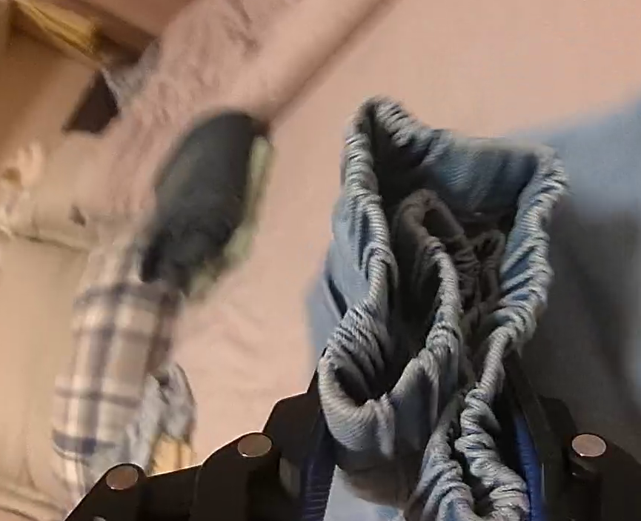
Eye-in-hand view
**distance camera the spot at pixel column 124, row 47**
57.9 in

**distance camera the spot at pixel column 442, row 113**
13.1 in

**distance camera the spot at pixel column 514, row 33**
11.2 in

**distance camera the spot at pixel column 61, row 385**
26.2 in

